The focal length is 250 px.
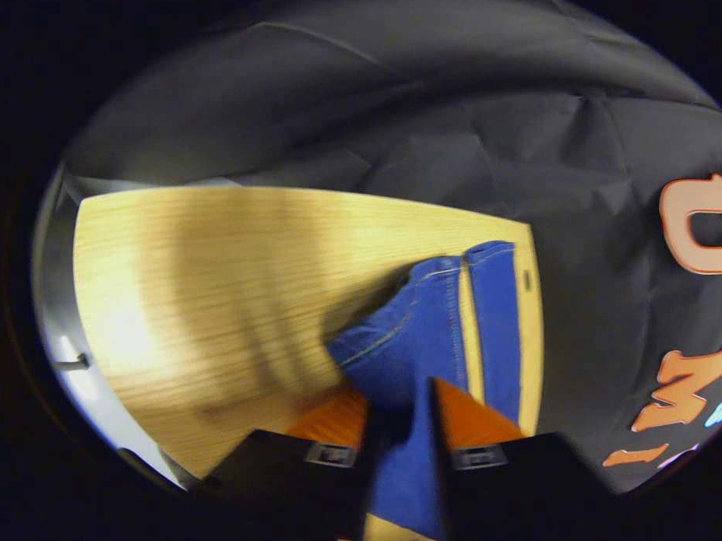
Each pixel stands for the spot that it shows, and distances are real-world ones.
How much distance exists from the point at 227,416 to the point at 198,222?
101mm

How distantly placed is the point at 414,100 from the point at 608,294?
2.499 feet

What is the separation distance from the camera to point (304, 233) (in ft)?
0.432

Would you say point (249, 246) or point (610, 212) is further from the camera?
point (610, 212)

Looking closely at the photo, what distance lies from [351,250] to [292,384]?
0.094m

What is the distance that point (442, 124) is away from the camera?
0.544m

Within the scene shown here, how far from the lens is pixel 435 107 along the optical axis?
0.479 meters

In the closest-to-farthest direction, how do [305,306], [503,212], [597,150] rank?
[305,306]
[597,150]
[503,212]

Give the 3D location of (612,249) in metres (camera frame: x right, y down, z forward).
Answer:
(0.647, -0.070, 0.399)

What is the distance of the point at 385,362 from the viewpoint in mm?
136

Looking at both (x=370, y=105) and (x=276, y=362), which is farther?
(x=370, y=105)

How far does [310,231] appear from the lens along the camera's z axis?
13.4cm

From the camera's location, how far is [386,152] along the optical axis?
690 millimetres

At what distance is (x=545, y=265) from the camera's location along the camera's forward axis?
1.908 feet

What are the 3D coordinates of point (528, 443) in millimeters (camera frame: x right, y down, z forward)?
(53, 68, 50)

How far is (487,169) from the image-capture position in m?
0.595

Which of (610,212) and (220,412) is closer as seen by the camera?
(220,412)

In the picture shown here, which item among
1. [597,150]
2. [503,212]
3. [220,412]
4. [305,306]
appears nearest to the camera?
[220,412]

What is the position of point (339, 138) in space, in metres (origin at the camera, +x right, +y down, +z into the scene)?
(-0.083, -0.441, 0.648)

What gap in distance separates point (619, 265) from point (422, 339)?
66.0 centimetres

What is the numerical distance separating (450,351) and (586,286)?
605 mm

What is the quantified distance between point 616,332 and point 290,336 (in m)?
0.778

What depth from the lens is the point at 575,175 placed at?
43.7cm
